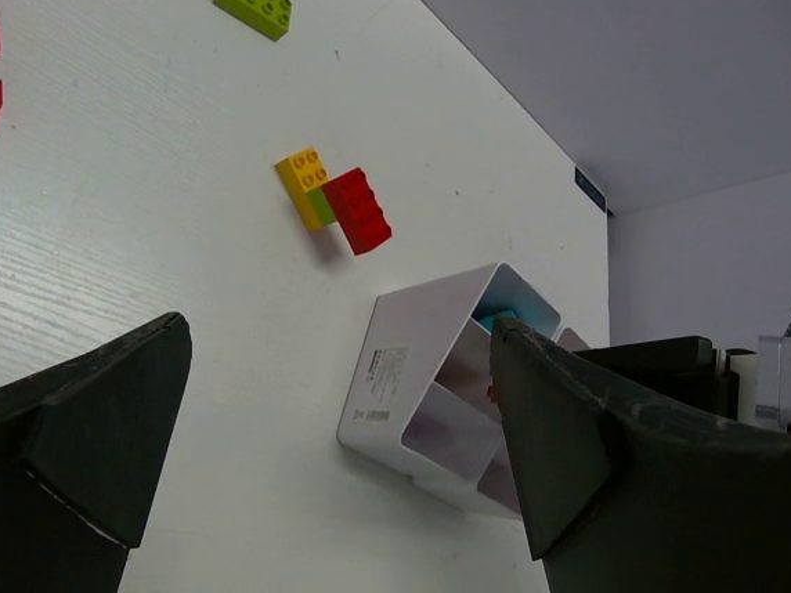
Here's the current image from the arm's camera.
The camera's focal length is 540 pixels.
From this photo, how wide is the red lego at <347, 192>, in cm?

3.4 centimetres

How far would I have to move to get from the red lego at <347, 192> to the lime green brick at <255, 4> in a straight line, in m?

0.180 metres

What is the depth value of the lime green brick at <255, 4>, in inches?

17.7 inches

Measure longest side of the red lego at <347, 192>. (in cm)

6.2 centimetres

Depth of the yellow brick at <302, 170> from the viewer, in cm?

44.9 centimetres

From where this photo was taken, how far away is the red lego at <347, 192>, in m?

0.426 metres

